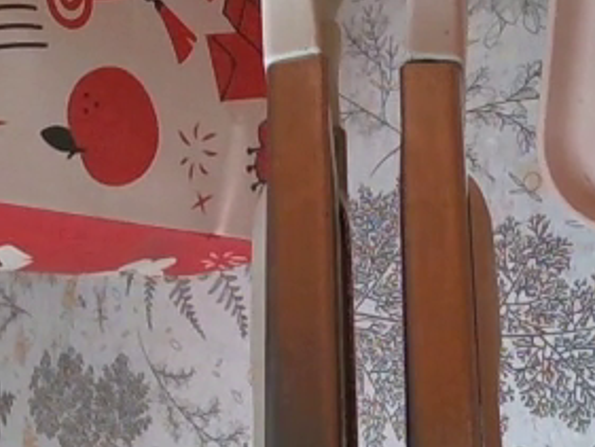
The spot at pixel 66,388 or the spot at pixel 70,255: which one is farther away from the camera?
The more distant is the spot at pixel 66,388.
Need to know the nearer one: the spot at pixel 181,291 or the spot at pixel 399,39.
Pretty sure it's the spot at pixel 399,39.
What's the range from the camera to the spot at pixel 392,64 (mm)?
About 337 millimetres from the camera.
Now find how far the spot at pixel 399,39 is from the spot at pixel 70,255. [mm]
The distance is about 153 millimetres.
